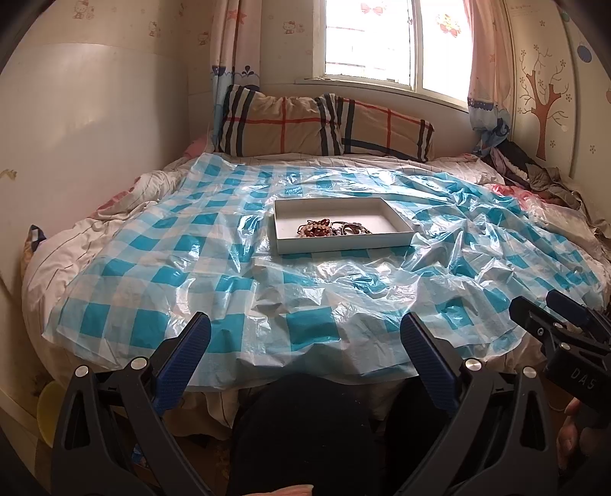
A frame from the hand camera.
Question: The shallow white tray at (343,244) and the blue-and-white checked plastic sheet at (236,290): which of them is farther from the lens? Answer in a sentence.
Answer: Of the two, the shallow white tray at (343,244) and the blue-and-white checked plastic sheet at (236,290), the farther is the shallow white tray.

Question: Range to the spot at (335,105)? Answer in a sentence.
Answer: In camera coordinates, the spot at (335,105) has a depth of 109.4 cm.

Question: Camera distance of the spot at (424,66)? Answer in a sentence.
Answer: Relative to the camera, the spot at (424,66) sits at a depth of 107.7 cm.

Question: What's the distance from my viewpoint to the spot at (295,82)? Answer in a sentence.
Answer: From where the picture was taken, the spot at (295,82) is about 110.3 cm away.

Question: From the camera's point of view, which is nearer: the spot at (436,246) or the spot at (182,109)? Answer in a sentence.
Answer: The spot at (436,246) and the spot at (182,109) differ in depth, and the closer of them is the spot at (436,246).

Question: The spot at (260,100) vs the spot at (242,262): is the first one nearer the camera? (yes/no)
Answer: No

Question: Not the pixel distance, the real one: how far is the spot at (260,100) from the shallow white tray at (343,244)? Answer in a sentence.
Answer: From the spot at (260,100) to the shallow white tray at (343,244) it is 99.2 cm.

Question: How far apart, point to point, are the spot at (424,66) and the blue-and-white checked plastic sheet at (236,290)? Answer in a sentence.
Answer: The blue-and-white checked plastic sheet at (236,290) lies at a distance from the spot at (424,66) of about 175.8 cm.

